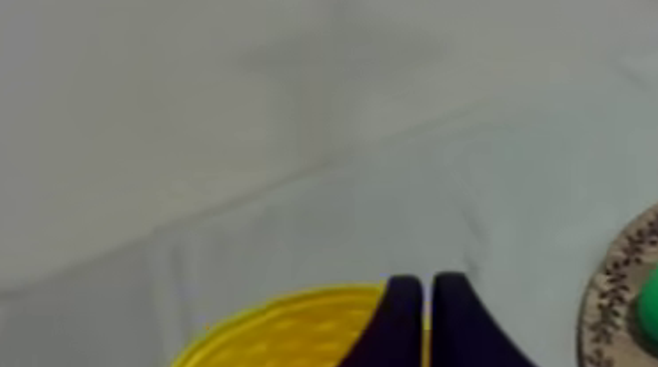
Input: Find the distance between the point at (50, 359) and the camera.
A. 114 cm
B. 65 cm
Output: B
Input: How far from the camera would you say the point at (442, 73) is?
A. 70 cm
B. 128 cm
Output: A
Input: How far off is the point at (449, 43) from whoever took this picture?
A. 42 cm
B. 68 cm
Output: B
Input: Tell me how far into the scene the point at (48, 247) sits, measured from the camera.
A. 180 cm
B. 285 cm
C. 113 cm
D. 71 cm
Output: D
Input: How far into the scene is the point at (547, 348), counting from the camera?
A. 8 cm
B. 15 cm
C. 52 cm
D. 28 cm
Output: C
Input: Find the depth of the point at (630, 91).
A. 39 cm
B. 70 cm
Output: B
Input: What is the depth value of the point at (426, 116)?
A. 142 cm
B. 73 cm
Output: B
